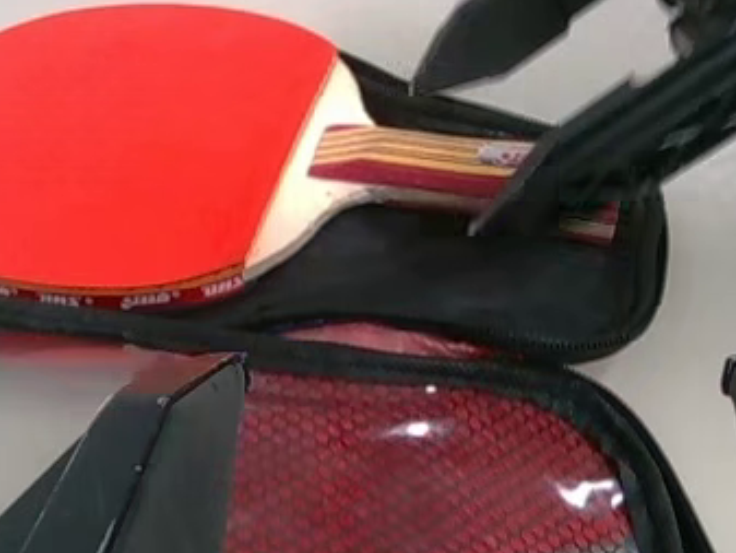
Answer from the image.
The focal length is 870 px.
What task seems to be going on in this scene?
A robot seems to be putting a table tennis paddle into its case or taking it out.
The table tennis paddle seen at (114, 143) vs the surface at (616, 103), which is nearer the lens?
surface at (616, 103)
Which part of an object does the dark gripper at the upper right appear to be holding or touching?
The paddle's handle
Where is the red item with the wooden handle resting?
The table tennis paddle is lying in an open black case.
